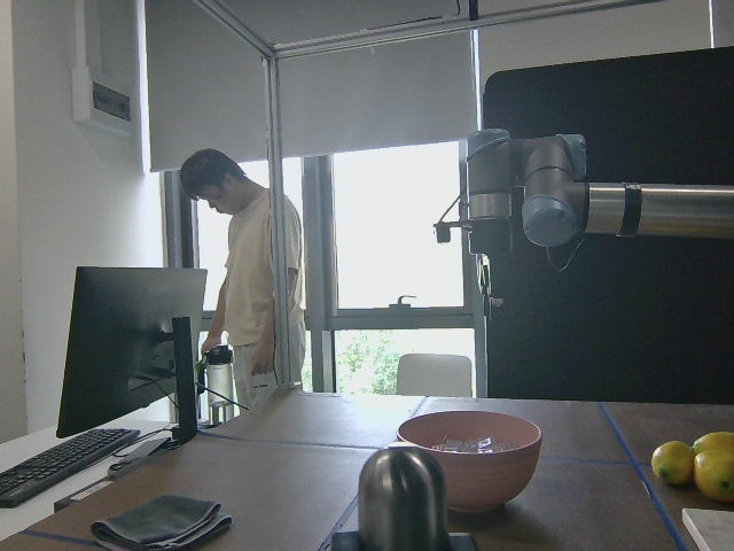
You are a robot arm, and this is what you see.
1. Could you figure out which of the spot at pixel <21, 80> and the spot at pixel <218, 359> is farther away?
the spot at pixel <21, 80>
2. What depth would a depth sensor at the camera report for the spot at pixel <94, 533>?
~0.66 meters
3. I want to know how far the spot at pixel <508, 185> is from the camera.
~0.91 meters
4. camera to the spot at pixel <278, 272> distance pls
~1.48 meters
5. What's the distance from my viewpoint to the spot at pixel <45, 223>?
~2.23 meters
